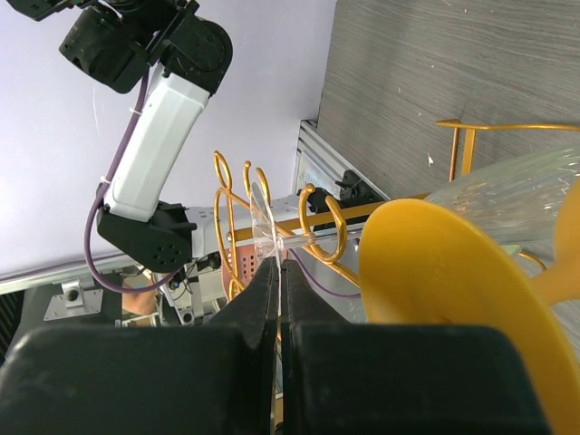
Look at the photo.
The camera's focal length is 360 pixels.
Depth check: is the point at 439,23 in front of the point at 72,354 from the camera's point of view? Reply YES or NO.
NO
Tell me if the point at 441,136 is beyond 23 cm from the camera. Reply YES or NO.
YES
Give me the depth of the point at 132,193.
41.5 cm
